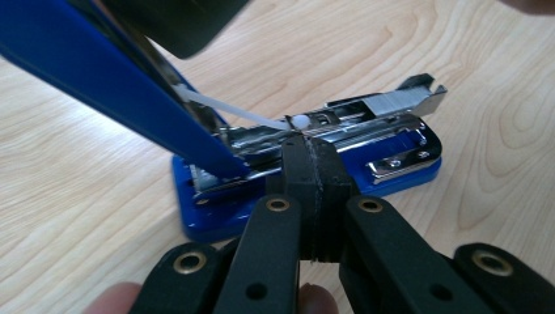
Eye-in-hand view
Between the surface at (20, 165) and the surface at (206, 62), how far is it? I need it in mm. 123
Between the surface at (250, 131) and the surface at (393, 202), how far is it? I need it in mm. 79
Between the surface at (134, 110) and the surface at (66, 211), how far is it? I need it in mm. 85
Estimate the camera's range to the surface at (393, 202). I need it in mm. 138
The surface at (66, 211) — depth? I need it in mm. 124
